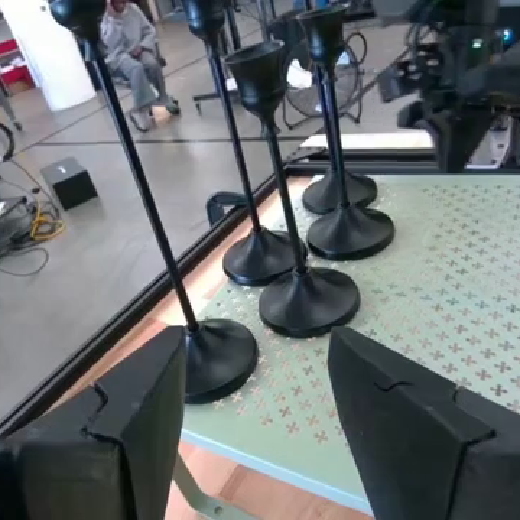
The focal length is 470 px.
### How far is the black candle stick holder at (351,233) from where the picture was taken?
about 35.6 centimeters

### lateral offset of the black candle stick holder at (351,233) from the gripper fingers?
9.2 centimeters right

